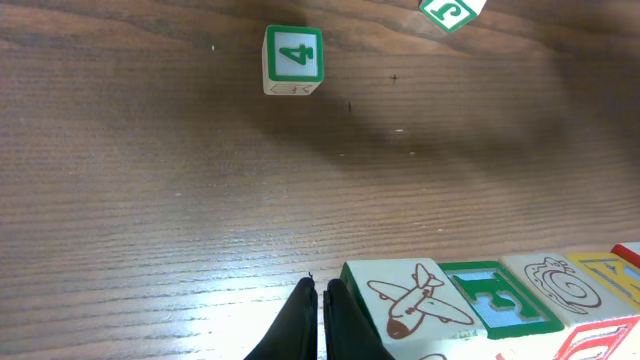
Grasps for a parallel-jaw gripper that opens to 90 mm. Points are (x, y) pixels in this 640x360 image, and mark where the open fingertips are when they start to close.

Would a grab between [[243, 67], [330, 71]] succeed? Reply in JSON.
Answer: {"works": true}

